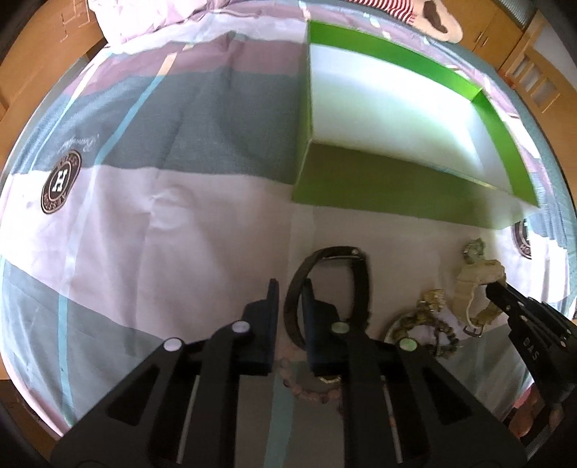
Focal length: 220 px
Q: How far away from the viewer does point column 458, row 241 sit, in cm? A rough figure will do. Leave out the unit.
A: 17
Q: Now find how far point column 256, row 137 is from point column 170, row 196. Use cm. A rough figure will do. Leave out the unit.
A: 9
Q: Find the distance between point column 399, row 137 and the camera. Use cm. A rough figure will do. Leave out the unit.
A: 20
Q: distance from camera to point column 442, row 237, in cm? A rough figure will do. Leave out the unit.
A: 17
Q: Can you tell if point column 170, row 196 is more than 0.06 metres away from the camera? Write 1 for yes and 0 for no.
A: 1
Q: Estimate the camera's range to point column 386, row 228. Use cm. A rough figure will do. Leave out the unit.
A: 17
